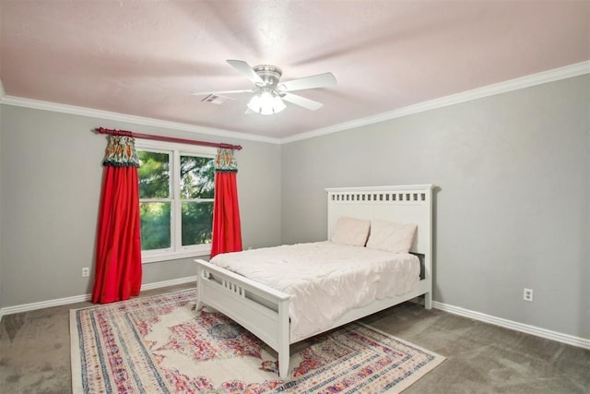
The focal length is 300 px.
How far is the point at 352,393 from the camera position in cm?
195

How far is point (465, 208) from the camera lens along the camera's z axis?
3.26m

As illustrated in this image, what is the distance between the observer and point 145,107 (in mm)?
3652

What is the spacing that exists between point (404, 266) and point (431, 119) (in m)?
1.75

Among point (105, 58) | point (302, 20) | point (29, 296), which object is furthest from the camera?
point (29, 296)

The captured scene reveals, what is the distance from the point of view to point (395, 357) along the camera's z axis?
2.38 metres

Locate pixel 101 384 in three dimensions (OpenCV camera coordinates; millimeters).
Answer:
(-1315, 1275, 2045)

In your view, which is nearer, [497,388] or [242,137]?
[497,388]

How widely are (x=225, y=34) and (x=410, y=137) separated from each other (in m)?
2.59

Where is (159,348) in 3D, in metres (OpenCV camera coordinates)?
(-1.14, 1.28, 2.54)

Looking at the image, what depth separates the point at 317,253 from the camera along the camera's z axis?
348 cm

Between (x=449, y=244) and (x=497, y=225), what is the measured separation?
20.9 inches

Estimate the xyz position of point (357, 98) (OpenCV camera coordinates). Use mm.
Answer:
(695, -1102, 3355)

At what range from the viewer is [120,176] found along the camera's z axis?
151 inches

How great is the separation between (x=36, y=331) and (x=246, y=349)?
2.07 metres

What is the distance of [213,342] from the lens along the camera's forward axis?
2.64m

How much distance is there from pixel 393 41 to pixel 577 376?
2.71 m

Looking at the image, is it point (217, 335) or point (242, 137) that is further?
point (242, 137)

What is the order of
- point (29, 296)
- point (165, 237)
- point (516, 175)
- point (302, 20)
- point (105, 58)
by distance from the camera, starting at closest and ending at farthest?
point (302, 20)
point (105, 58)
point (516, 175)
point (29, 296)
point (165, 237)

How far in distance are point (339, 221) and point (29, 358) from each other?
135 inches

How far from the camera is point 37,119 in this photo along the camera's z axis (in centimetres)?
346

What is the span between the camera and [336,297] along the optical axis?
8.18 ft

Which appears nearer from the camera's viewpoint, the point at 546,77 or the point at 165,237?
the point at 546,77
